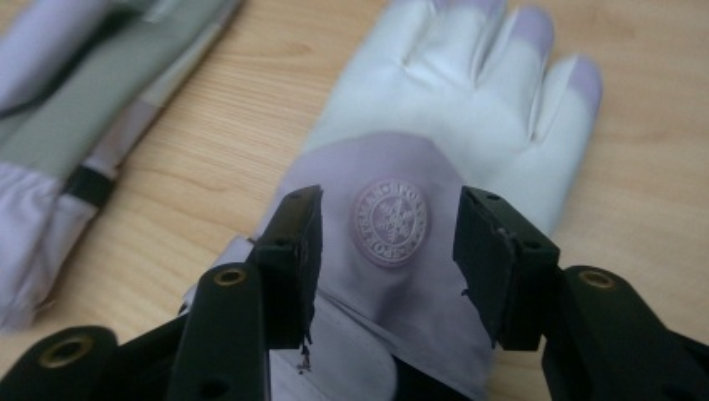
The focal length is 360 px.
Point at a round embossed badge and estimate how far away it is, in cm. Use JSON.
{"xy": [390, 213], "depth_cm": 15.0}
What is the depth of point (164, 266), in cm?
16.4
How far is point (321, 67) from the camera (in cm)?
20.3
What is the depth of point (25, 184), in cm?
15.1
